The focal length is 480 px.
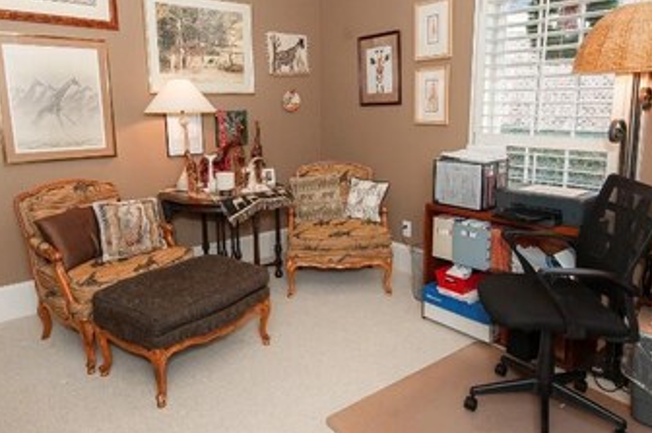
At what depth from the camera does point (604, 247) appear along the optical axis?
2196 millimetres

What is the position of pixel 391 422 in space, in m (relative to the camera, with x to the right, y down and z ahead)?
(0.30, 0.92, 2.24)

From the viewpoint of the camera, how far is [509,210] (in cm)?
281

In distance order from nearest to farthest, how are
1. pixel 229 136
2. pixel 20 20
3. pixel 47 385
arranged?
pixel 47 385 < pixel 20 20 < pixel 229 136

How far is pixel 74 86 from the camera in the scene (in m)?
3.25

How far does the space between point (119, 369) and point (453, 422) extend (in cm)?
177

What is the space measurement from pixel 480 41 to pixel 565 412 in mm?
2350

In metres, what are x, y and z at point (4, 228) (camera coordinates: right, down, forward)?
(-2.10, 0.06, 3.18)

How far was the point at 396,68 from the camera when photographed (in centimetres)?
386

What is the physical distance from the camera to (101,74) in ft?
11.0

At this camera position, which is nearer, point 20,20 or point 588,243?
point 588,243

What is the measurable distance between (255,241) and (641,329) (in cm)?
260

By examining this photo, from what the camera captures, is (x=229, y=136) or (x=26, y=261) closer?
(x=26, y=261)

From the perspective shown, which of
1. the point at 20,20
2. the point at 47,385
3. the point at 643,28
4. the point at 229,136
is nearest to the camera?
the point at 643,28

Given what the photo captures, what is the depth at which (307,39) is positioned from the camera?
441cm

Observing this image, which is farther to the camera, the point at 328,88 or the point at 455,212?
the point at 328,88

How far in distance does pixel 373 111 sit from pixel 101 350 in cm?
274

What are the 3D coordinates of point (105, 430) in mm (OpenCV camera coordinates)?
(-981, 944, 2221)

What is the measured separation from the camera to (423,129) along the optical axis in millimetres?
3776

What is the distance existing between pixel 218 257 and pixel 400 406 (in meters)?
1.37

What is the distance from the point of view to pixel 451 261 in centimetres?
327

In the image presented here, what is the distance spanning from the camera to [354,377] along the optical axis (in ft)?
8.51

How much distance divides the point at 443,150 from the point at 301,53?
1.68 meters
